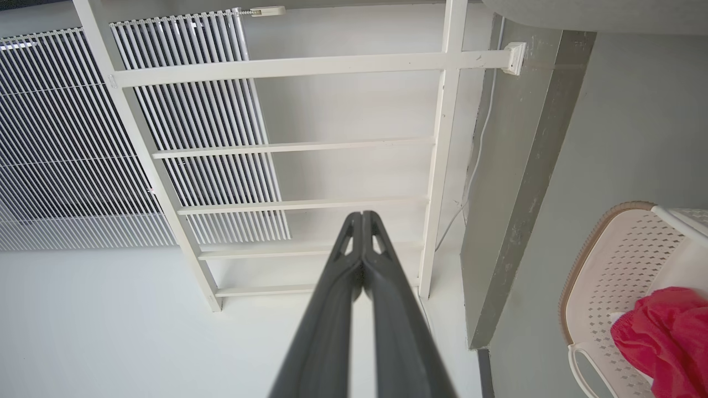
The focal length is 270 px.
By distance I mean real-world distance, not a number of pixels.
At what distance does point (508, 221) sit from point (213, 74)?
862mm

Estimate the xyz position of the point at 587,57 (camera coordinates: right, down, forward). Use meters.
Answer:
(0.472, -0.285, 0.525)

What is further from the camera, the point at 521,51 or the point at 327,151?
the point at 327,151

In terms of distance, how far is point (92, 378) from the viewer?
40.92 inches

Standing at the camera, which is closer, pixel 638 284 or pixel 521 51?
pixel 638 284

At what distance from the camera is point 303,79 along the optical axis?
0.906 metres

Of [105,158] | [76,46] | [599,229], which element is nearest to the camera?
[599,229]

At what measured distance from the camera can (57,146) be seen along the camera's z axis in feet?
3.138

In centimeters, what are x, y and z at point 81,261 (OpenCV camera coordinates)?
(-124.5, 28.8, 119.5)

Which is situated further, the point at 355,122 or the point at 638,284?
the point at 355,122

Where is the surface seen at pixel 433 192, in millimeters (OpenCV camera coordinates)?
(250, -20, 840)

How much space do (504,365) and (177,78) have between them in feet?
4.415

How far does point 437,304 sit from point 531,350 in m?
0.362

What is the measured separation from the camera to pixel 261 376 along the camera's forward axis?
3.399ft

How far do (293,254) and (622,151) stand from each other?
912 mm

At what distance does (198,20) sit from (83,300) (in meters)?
1.275

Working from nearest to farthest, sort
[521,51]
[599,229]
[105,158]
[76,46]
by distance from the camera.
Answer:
[599,229] < [521,51] < [76,46] < [105,158]

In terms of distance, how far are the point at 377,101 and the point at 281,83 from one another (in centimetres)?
33.0

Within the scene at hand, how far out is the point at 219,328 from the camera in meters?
1.096

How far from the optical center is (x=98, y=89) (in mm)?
853

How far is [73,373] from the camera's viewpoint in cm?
104.4

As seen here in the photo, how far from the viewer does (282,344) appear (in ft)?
3.490

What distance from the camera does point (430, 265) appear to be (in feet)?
3.288
